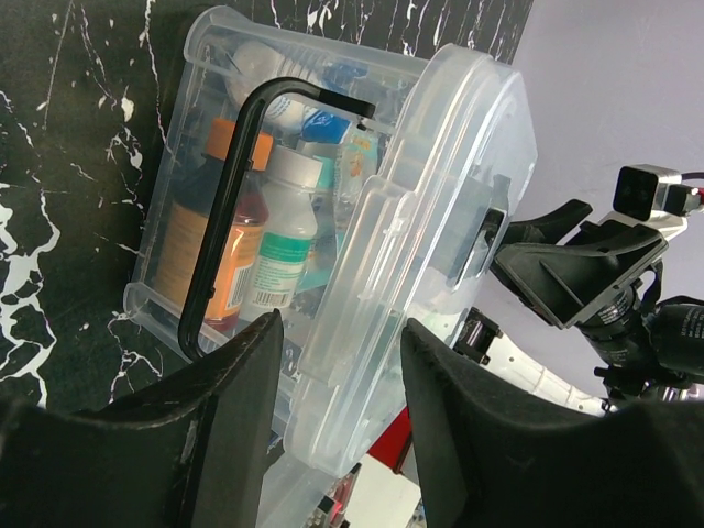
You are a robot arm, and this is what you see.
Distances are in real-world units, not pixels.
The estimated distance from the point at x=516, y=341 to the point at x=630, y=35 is 22.1 in.
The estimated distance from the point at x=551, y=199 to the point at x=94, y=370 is 29.8 in.
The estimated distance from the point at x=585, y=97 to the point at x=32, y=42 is 29.5 in.
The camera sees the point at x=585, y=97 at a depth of 26.5 in.
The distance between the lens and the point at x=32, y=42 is 5.3 in.
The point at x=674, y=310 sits 13.7 in from the camera.
